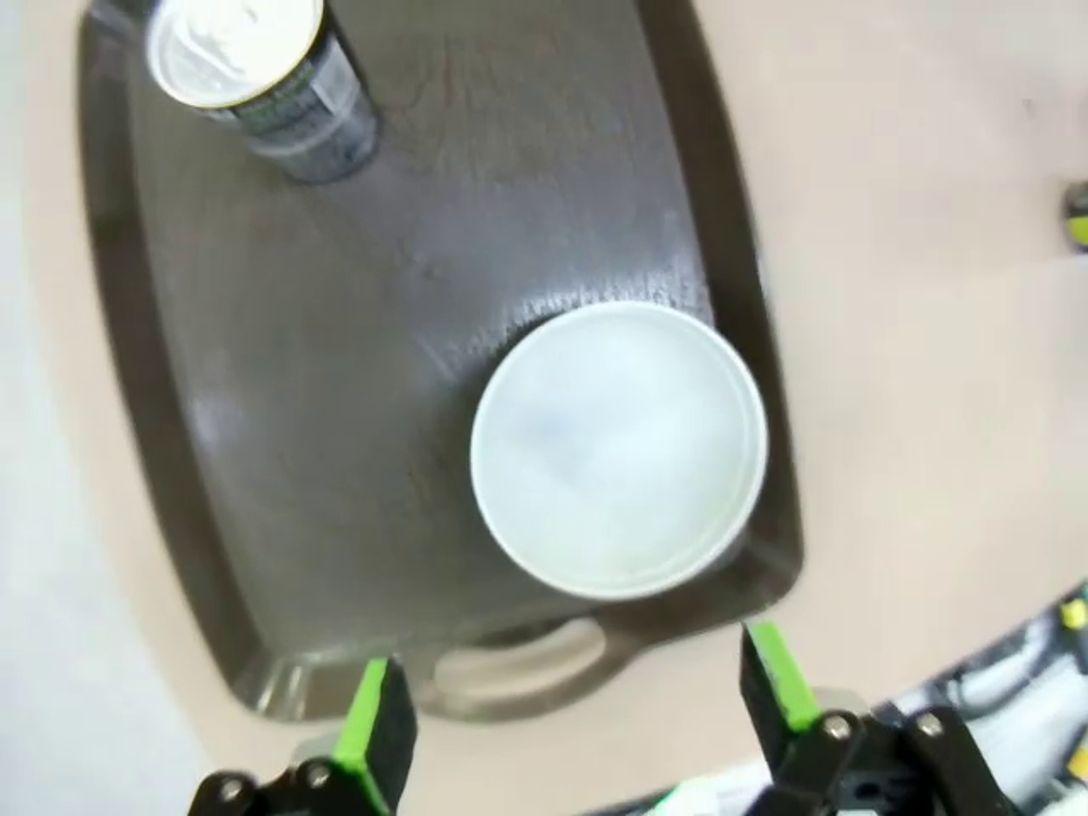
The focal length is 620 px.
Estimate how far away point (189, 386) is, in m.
0.250
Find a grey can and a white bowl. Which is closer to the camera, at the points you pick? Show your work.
Grey can: at (257, 77), depth: about 13.4 cm
White bowl: at (616, 446), depth: about 27.0 cm
Compare the depths: 13.4 < 27.0
Closer to the camera: grey can
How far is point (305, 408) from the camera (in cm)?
25.8
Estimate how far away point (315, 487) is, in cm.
26.4
